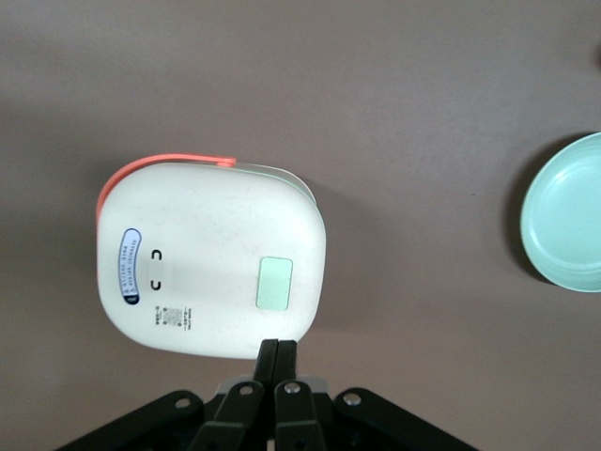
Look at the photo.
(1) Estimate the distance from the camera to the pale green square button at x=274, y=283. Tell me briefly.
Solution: Looks like 28.5 centimetres.
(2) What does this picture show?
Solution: It shows a black gripper next to a white rounded appliance with an orange-red handle, with a pale green dish off to the right on a grey-brown surface.
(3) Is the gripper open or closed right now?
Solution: The gripper looks closed, with its fingertips together.
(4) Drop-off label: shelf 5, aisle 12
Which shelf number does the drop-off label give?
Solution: The label gives shelf 5.
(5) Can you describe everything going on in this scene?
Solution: A white, rounded appliance-like object with an orange-red handle sits on a plain grey-brown surface, with a pale green button and some printed labels on its top. To the right, a round pale green dish is partly cut off by the edge of the photo. A black gripper reaches in from the bottom, with its tips near the white object.
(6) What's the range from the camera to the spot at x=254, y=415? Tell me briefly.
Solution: About 10.0 centimetres.
